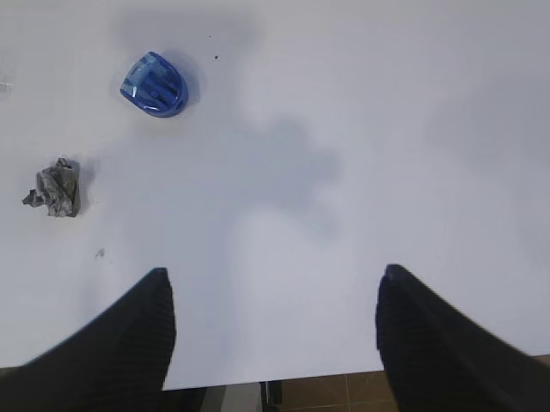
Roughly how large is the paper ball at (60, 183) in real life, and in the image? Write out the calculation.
Real size ≈ 4.0 cm
Opposite edges: (47, 212), (71, 161)
Size in pixels = √((71 - 47)² + (212 - 161)²) = 56 px
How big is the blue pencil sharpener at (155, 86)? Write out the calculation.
Real size ≈ 4.2 cm
Opposite edges: (131, 68), (184, 107)
Size in pixels = √((184 - 131)² + (107 - 68)²) = 66 px
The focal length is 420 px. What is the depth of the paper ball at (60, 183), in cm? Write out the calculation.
Depth = focal length · real size / size in pixels = 420 · 4.0 / 56 = 30.0 cm
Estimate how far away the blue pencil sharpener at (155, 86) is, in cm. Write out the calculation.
Depth = focal length · real size / size in pixels = 420 · 4.2 / 66 = 26.7 cm
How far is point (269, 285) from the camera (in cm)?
29.1
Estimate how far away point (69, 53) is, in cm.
29.7
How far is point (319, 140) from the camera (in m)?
0.294
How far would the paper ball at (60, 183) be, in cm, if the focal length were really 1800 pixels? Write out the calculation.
Depth = focal length · real size / size in pixels = 1800 · 4.0 / 56 = 128.6 cm
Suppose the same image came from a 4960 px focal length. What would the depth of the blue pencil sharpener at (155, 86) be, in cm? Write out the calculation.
Depth = focal length · real size / size in pixels = 4960 · 4.2 / 66 = 315.6 cm
